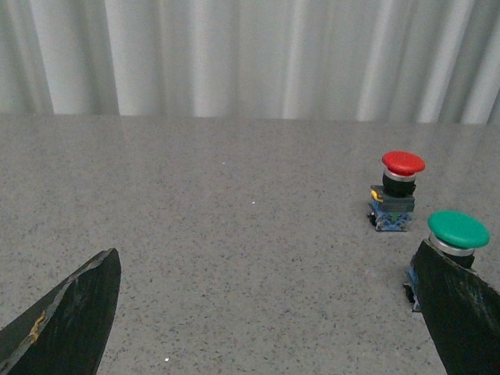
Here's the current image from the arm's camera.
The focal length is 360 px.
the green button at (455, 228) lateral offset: right: 15 centimetres
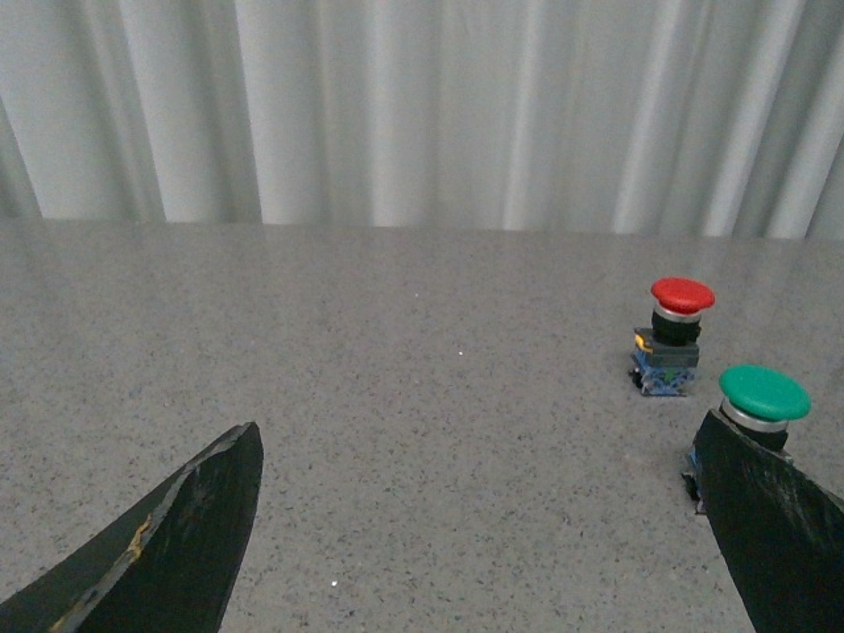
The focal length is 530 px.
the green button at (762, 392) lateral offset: right: 15 centimetres
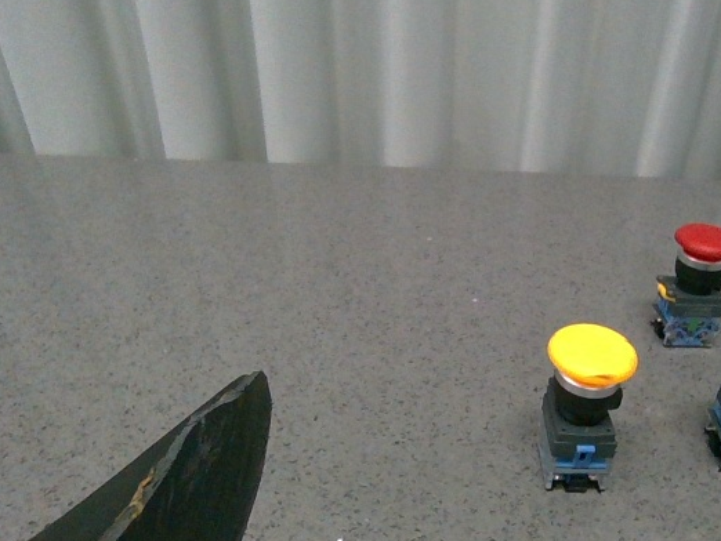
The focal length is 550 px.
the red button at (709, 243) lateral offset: right: 16 centimetres
